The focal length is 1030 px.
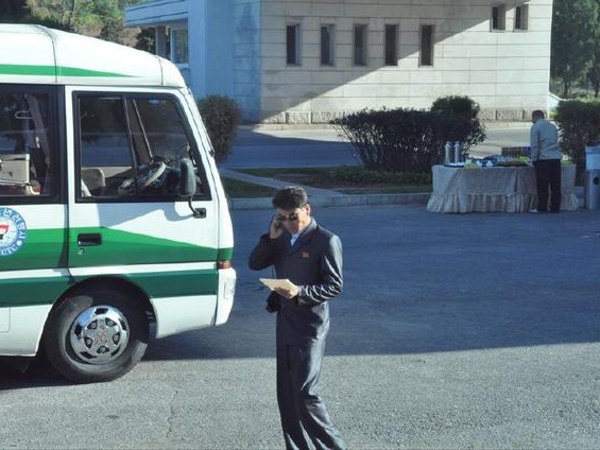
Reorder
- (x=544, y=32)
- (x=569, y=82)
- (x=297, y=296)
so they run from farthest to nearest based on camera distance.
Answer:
(x=569, y=82), (x=544, y=32), (x=297, y=296)

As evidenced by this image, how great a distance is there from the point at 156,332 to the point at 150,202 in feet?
3.29

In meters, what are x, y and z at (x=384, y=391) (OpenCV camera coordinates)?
(0.63, 1.23, 7.67)

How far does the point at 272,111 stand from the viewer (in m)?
38.4

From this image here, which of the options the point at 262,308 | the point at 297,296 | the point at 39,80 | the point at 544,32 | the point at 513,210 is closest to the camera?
the point at 297,296

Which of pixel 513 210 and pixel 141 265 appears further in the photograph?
pixel 513 210

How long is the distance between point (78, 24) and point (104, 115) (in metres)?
67.2

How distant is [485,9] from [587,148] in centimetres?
2125

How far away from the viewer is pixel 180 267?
25.7 feet

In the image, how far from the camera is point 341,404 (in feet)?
24.1

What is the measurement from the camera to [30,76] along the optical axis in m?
7.51

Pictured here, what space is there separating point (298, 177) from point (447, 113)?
335 centimetres

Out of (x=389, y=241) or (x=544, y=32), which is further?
(x=544, y=32)

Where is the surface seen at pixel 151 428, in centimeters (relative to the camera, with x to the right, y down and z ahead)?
(-98, 134, 681)

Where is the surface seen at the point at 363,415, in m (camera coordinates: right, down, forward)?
(0.44, 1.31, 7.11)

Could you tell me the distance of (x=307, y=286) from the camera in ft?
18.9

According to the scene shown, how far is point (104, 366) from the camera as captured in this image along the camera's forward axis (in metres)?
7.76

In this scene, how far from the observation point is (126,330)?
25.6ft

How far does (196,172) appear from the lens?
791 centimetres

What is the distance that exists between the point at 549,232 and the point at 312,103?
79.6ft

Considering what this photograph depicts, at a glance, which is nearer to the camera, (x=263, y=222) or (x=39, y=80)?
(x=39, y=80)

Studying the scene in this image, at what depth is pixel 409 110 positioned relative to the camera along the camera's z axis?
815 inches

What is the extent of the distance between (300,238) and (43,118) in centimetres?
272
